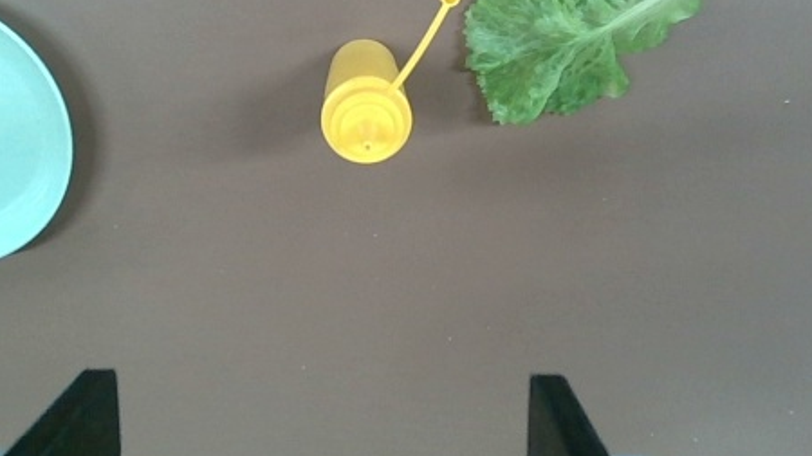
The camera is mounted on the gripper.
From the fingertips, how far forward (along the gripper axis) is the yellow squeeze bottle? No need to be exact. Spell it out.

eight inches

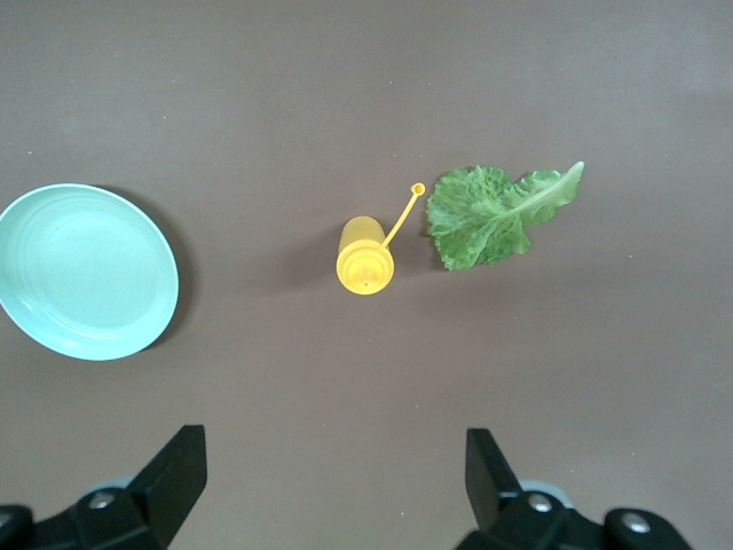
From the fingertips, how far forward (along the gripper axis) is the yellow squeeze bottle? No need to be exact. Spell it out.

eight inches

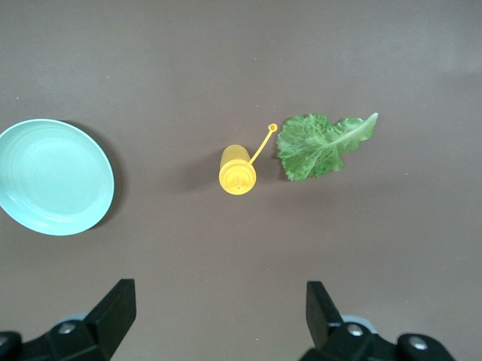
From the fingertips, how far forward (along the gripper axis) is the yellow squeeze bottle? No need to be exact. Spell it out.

eight inches

